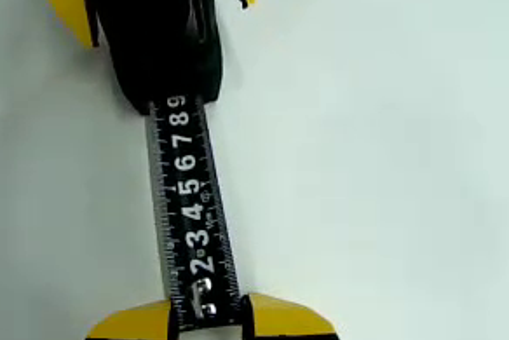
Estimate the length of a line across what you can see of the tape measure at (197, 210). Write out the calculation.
Actual span ≈ 2.5 cm
Edges: (155, 219), (222, 206)
Span in pixels = sqrt((222 - 155)^2 + (219 - 206)^2) = 68 px
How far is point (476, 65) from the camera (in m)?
0.17
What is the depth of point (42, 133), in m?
0.17
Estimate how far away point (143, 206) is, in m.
0.14
